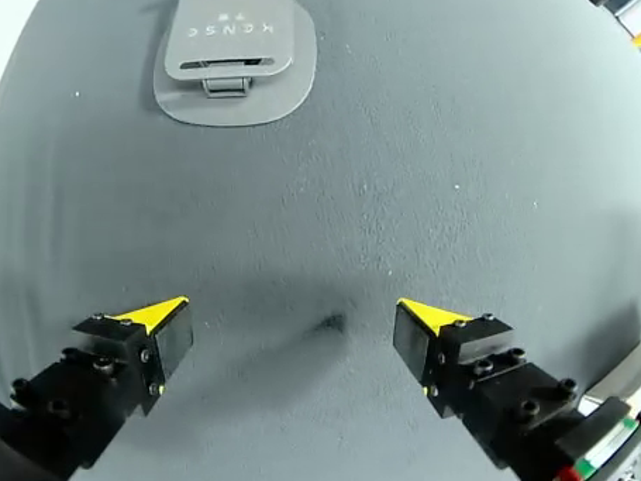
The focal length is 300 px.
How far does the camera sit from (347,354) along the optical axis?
0.133 metres

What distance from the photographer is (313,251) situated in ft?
0.425

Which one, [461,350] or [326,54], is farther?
[326,54]

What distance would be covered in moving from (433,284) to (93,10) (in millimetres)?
263

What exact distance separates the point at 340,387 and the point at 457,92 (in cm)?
16.5

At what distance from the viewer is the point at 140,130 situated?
0.117m

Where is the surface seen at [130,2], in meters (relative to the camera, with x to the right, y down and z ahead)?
(-0.115, -0.143, 0.109)

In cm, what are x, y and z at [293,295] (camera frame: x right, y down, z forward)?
(-1.1, 2.4, 12.9)

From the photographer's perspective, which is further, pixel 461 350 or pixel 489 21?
pixel 489 21

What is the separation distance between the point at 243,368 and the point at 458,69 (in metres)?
0.195

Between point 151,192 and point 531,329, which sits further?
point 531,329

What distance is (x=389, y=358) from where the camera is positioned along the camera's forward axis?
0.136m

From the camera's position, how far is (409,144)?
13.4 centimetres

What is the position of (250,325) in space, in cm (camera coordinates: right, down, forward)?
(-3.1, 3.8, 12.7)

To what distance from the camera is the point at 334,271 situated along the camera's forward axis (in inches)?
5.16

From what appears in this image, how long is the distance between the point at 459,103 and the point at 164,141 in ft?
0.507

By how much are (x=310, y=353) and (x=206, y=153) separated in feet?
0.337

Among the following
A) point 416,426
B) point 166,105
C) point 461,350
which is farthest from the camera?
point 416,426

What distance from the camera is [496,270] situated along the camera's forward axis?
0.469ft

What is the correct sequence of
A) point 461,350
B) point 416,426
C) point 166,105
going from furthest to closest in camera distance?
point 416,426
point 166,105
point 461,350

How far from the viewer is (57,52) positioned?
10.3cm

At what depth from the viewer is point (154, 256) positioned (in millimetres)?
120
